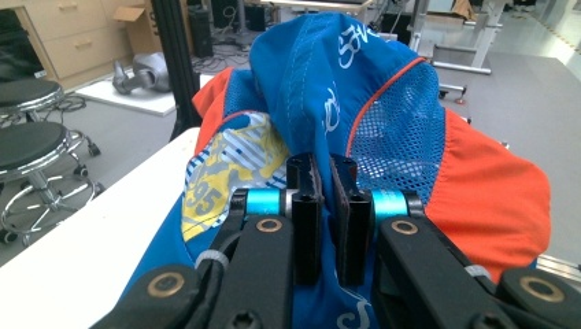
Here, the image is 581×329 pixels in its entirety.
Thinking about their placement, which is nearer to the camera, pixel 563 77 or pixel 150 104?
pixel 150 104

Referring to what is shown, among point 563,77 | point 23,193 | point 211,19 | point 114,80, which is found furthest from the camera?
point 211,19

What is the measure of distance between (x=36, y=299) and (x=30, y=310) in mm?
13

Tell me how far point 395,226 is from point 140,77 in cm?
247.3

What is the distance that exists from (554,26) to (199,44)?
4292mm

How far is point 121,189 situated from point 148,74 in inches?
75.86

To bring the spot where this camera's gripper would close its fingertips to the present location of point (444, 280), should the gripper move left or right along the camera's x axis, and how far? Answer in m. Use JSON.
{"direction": "right", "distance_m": 0.018}

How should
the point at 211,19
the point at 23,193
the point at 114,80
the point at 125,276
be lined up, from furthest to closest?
the point at 211,19, the point at 114,80, the point at 23,193, the point at 125,276

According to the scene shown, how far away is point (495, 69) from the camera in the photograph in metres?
2.83

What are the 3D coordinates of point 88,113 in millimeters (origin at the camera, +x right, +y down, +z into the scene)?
(-1419, -360, 2070)

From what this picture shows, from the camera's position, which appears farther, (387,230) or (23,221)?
(23,221)

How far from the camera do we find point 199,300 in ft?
0.17

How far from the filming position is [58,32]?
223.1 cm

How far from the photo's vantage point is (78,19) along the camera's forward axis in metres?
2.33

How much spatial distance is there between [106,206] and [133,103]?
189.8 cm

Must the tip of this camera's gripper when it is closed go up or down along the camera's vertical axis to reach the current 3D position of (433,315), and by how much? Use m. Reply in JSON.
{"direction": "down", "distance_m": 0.017}

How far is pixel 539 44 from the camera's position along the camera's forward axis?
343.9 centimetres

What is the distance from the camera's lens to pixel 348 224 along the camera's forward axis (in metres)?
0.08

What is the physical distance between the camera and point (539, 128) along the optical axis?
6.338 ft

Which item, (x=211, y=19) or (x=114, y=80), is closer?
(x=114, y=80)

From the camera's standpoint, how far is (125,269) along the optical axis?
0.38 m

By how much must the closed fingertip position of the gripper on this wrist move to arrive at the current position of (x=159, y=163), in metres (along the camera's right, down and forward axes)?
(-0.268, -0.009, 0.473)

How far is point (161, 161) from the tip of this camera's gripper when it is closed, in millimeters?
552

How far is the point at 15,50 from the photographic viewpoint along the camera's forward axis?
6.746 feet

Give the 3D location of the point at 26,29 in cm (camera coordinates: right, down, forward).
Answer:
(-185.0, -94.5, 207.3)

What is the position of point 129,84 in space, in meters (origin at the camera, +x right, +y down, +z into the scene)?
(-1.217, -0.605, 2.233)
